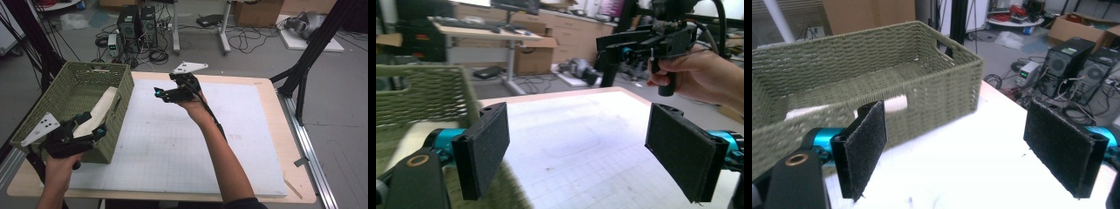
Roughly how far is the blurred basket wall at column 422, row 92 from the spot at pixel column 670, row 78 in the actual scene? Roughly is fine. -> 43 cm
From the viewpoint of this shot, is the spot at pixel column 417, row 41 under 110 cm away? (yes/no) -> No
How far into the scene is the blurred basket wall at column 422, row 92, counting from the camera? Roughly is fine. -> 34 cm
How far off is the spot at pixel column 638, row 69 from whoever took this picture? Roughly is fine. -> 371 cm
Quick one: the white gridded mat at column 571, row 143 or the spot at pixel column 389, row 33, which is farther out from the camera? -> The spot at pixel column 389, row 33
